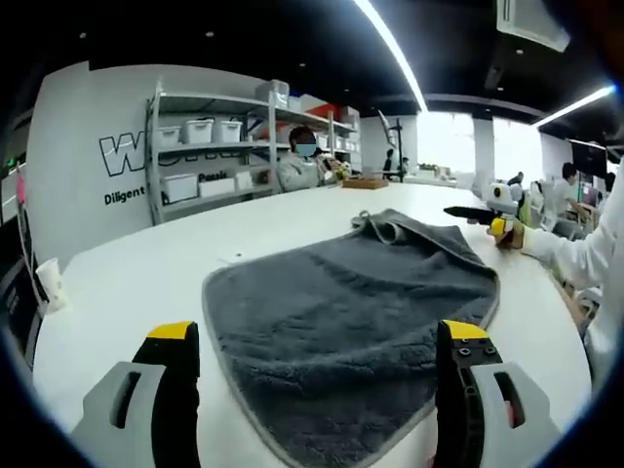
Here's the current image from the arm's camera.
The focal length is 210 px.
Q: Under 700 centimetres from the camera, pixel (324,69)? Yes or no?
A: yes
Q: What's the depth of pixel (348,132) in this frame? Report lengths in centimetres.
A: 446.8 centimetres
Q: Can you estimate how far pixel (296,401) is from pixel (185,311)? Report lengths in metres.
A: 0.188 metres
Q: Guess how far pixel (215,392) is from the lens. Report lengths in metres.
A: 0.118 metres
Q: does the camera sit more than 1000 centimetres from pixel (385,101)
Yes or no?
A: no
